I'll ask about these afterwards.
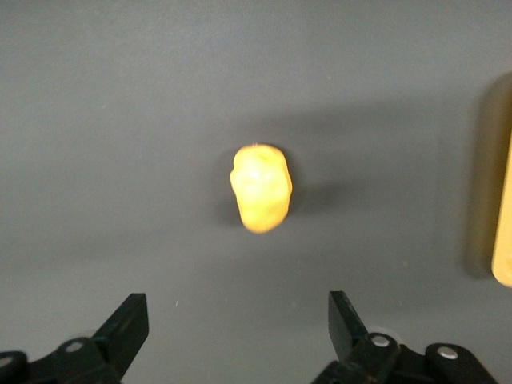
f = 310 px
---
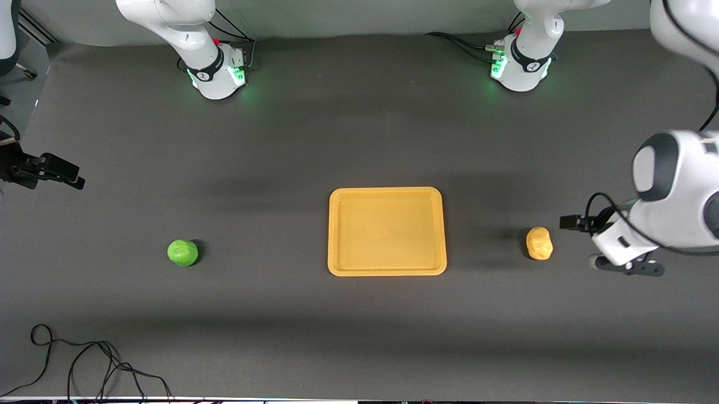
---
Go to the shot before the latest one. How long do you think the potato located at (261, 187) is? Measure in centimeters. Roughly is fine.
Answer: Around 9cm.
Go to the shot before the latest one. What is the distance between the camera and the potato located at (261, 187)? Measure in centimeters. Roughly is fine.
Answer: Around 31cm.
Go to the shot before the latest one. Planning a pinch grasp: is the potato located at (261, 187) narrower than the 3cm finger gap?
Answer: Nope.
